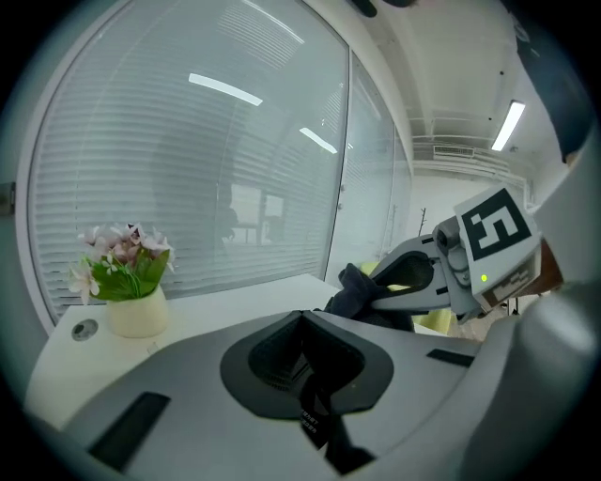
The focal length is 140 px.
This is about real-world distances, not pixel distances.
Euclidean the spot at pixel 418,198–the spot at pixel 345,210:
3109 millimeters
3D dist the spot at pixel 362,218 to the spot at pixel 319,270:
490 millimeters
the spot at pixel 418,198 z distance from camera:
2561 millimeters
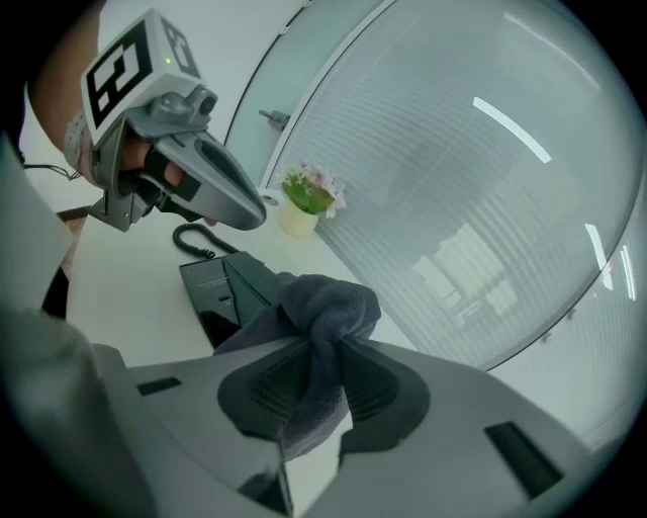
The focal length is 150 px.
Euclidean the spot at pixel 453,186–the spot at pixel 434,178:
50 millimeters
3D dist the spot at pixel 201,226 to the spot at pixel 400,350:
373 millimeters
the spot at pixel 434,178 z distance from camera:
301 millimeters
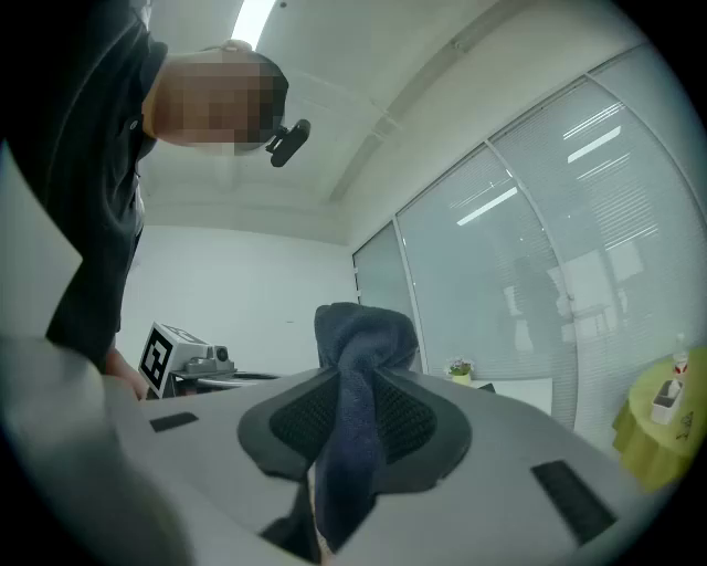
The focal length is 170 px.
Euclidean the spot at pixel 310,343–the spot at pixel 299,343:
123 millimeters
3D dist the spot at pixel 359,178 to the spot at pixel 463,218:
1745 millimeters
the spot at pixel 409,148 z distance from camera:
1429 millimeters
